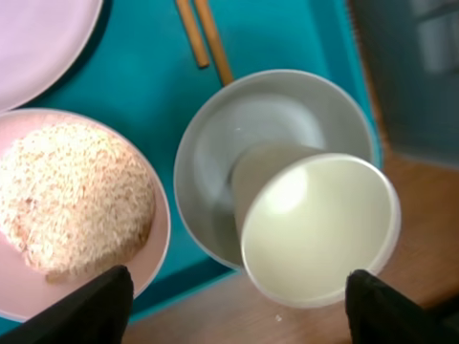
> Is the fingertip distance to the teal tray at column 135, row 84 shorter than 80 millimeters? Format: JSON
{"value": false}
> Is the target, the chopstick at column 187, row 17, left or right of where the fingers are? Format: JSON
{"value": "left"}
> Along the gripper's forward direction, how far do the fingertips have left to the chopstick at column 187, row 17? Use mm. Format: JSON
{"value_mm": 137}
